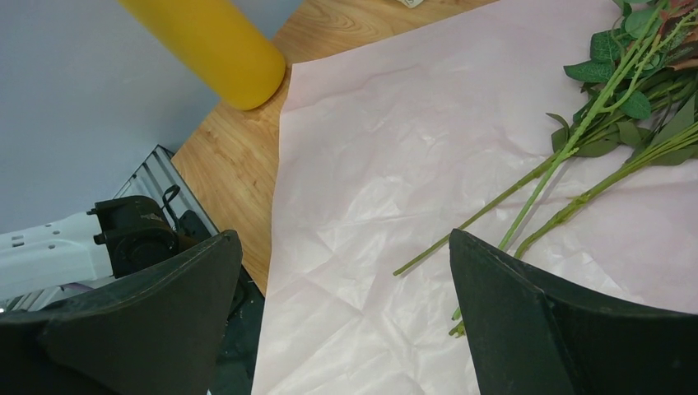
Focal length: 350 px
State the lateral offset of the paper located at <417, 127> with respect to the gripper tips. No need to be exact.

right by 9 cm

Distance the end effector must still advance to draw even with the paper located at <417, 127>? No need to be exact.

25 cm

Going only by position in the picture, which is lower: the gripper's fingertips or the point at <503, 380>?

the point at <503, 380>

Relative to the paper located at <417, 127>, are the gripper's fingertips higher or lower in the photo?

lower

